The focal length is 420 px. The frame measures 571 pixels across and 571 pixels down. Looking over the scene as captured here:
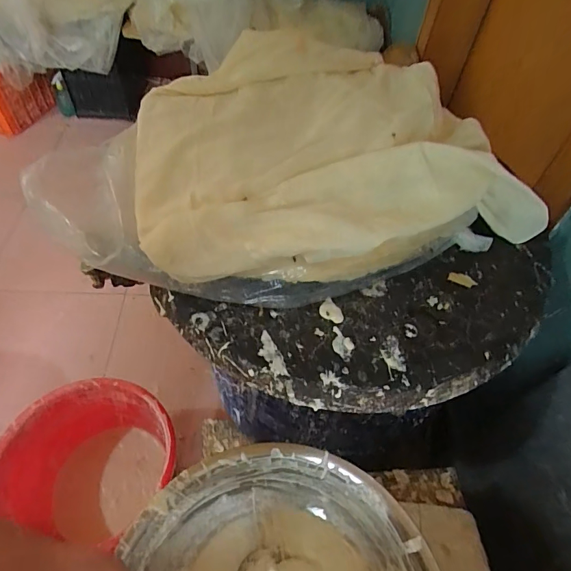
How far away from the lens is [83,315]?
1.556 m

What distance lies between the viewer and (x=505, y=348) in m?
0.546

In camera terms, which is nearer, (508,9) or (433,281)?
(433,281)

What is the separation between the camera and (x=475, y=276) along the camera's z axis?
1.951 ft

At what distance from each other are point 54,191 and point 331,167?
0.401m

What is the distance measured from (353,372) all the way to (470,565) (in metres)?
0.348

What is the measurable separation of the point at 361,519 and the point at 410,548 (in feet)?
0.289

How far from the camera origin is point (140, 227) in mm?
545

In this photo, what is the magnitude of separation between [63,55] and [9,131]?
594 millimetres

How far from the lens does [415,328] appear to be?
54.6 cm

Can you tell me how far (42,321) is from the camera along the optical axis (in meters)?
1.542

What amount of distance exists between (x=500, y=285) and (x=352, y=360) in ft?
0.825

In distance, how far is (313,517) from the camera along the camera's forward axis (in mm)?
611

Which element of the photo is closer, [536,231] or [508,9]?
[536,231]

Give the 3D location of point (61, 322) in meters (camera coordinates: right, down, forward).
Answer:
(-0.829, 0.138, 1.549)

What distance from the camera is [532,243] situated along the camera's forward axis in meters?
0.626

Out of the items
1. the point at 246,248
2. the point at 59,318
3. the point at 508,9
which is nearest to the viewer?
the point at 246,248

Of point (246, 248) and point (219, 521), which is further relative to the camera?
point (219, 521)

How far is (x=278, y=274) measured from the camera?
524 millimetres

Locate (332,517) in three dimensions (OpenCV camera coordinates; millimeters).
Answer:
(68, 338, 607)

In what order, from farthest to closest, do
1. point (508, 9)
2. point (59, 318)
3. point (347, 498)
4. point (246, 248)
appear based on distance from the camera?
point (59, 318), point (508, 9), point (347, 498), point (246, 248)

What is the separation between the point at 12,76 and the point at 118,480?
1.814 m

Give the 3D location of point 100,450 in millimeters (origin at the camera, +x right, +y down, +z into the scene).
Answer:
(-493, 440, 1111)
